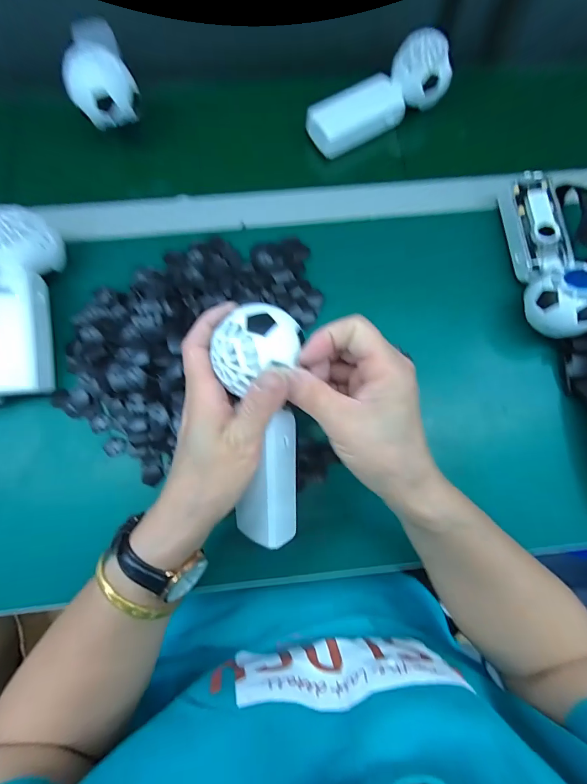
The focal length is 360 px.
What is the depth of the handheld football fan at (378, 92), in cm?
39.3
